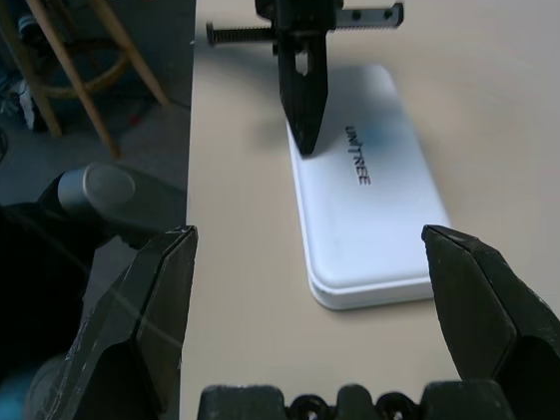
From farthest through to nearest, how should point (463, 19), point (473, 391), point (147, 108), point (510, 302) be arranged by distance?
point (147, 108) > point (463, 19) > point (510, 302) > point (473, 391)

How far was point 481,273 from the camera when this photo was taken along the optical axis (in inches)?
3.57

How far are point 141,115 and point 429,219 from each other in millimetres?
1556

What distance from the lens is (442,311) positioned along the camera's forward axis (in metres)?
0.107

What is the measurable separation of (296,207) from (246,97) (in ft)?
0.431

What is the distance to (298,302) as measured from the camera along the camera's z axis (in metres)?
0.231

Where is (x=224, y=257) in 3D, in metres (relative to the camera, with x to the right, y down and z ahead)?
(-0.036, 0.031, 0.255)

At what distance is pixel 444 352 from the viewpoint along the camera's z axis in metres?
0.206

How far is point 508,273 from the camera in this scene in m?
0.090

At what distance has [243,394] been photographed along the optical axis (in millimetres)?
62

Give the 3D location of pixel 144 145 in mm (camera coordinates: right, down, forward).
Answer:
(-514, -245, 1491)

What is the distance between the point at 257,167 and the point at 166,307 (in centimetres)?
21.5

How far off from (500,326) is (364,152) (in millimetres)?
208

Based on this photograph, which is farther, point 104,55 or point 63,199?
point 104,55

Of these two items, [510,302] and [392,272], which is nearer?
[510,302]

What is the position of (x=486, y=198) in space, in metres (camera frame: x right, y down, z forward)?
(0.138, -0.008, 0.261)

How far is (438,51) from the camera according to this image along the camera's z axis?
0.364m

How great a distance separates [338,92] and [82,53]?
1.749m

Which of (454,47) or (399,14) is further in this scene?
(454,47)

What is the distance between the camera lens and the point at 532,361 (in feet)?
0.249

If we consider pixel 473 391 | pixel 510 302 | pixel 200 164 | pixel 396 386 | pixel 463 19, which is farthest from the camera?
pixel 463 19

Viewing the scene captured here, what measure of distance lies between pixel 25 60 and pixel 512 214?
5.314 ft

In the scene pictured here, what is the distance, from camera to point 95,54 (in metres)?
1.730
